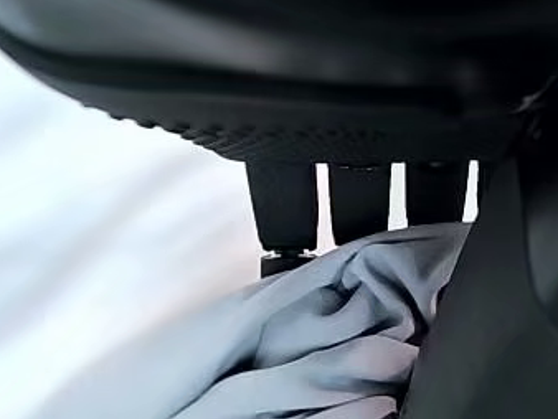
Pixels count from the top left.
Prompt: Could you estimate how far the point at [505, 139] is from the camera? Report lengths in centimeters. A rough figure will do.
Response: I'd say 7 cm.

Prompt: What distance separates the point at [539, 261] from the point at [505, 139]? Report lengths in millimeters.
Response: I'd say 21 mm.

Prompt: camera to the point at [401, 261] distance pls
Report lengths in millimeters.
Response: Somewhere near 112 mm.

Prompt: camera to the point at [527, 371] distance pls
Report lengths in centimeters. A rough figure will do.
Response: Roughly 6 cm.

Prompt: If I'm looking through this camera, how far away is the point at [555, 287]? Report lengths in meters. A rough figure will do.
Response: Its depth is about 0.05 m.

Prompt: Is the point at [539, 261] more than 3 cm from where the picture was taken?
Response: Yes

